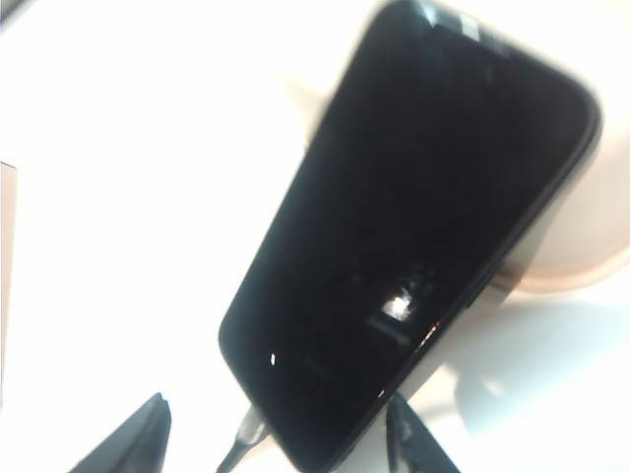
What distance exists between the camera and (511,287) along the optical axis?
0.559 feet

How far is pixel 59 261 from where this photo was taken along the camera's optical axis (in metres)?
0.327

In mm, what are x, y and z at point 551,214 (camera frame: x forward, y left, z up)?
(130, -67, 6)

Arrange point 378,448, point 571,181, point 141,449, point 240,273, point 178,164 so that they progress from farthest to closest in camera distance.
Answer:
point 178,164, point 240,273, point 378,448, point 571,181, point 141,449

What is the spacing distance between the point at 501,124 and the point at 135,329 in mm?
233

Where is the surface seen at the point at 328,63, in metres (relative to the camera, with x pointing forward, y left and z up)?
(0.178, -0.003, 0.068)

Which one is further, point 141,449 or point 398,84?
point 398,84

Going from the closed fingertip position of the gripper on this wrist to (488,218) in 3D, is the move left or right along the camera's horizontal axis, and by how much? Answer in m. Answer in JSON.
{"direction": "right", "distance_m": 0.055}

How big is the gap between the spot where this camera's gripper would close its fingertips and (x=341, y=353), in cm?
6.5

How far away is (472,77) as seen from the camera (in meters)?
0.122

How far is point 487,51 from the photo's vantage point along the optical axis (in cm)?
12.0

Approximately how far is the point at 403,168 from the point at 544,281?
7.1cm

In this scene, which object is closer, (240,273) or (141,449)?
(141,449)

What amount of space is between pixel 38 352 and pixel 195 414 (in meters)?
0.154

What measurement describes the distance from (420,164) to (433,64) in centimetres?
2.8

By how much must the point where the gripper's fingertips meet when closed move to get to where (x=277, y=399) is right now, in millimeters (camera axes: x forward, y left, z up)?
(84, 9, -29)

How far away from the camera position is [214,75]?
296mm

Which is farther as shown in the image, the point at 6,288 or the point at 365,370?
the point at 6,288

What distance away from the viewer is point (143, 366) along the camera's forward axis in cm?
25.5

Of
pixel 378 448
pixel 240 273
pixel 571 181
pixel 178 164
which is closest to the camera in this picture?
pixel 571 181

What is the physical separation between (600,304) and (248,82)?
22.1 centimetres

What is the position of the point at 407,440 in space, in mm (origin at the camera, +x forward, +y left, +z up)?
(92, -18, -42)

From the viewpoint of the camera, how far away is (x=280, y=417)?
7.04 inches

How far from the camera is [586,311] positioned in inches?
6.16

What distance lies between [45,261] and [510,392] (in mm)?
326

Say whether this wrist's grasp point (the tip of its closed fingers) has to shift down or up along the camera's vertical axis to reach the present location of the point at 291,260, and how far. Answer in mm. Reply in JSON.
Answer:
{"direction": "up", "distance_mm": 27}

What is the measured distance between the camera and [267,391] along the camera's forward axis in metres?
0.183
